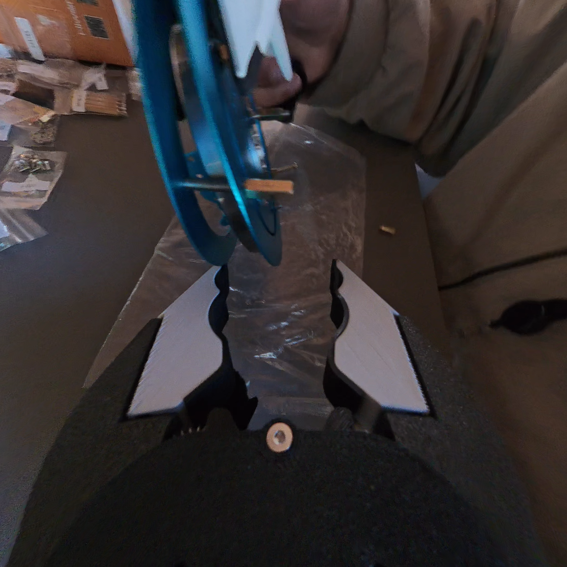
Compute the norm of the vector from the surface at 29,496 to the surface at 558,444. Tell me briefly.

About 12.8 inches.

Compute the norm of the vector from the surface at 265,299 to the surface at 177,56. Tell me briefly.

About 5.7 inches.

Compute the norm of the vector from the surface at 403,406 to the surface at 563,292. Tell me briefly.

About 9.0 inches.

